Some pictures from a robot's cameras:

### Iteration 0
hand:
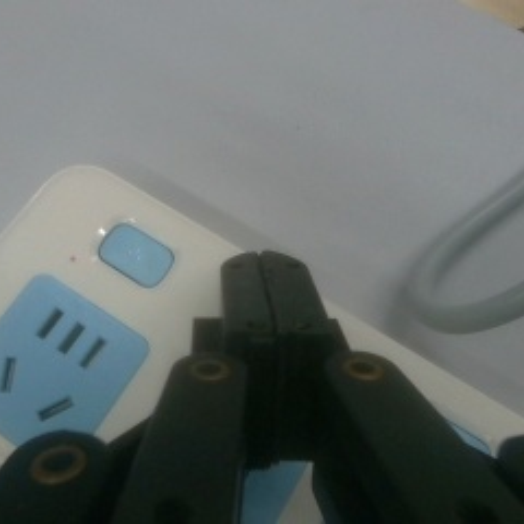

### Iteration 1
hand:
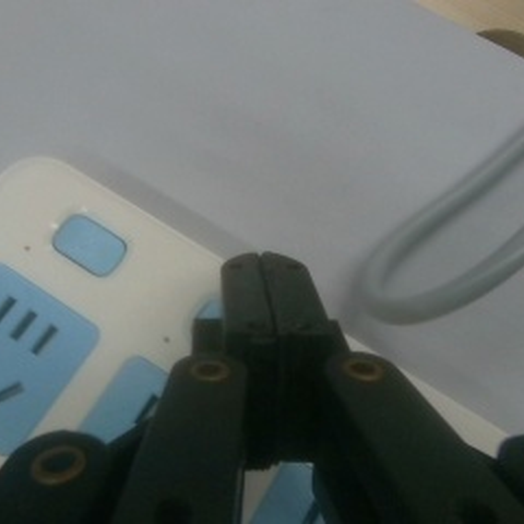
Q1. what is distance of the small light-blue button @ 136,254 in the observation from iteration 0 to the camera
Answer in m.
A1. About 0.12 m.

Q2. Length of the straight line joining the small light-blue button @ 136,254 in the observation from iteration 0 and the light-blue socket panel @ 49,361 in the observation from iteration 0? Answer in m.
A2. About 0.03 m.

